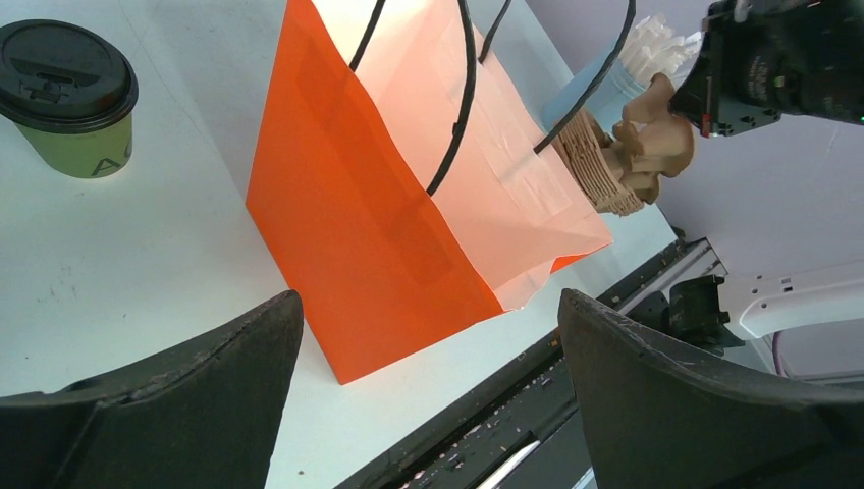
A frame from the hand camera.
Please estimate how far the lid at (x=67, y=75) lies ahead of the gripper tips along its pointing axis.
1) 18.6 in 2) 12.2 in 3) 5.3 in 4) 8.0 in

4

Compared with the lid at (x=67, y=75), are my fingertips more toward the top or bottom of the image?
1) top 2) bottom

2

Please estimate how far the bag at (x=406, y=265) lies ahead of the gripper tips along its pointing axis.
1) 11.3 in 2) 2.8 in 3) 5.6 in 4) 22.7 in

2

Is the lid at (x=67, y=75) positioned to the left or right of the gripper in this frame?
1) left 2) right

1

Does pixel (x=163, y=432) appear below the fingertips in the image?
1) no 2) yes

2

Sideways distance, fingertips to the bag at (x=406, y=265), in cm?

Left by 1.5 cm.

